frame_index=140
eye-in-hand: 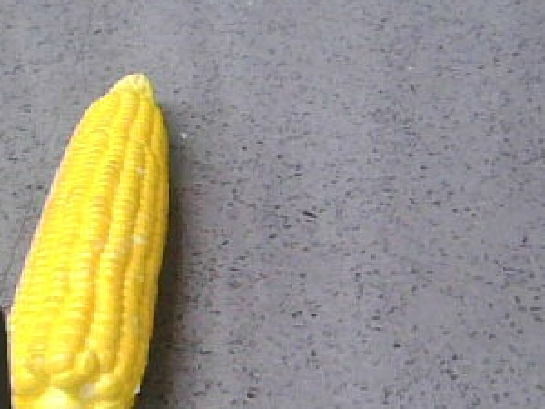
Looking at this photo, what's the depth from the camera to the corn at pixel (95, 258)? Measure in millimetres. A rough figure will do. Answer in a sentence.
The depth is 308 mm.
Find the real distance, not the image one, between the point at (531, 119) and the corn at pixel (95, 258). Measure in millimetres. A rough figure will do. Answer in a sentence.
That's roughly 218 mm.
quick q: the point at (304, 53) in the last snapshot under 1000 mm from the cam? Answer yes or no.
yes
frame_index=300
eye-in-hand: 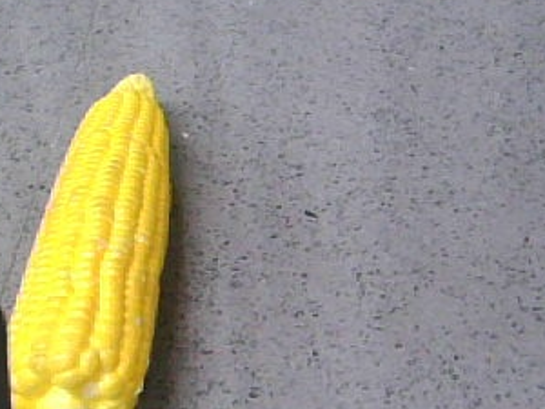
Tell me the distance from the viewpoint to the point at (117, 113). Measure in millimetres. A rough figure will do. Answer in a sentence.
Its depth is about 376 mm.
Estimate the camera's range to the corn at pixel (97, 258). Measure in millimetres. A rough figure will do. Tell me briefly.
Approximately 308 mm.
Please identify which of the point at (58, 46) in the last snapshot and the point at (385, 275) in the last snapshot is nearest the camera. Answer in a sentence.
The point at (385, 275) in the last snapshot is nearer.
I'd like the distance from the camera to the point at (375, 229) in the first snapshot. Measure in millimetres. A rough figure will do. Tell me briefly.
374 mm or so.
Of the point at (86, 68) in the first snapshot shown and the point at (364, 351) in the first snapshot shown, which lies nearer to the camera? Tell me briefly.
the point at (364, 351) in the first snapshot shown
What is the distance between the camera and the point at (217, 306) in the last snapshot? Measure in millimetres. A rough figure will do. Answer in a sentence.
I'd estimate 354 mm.
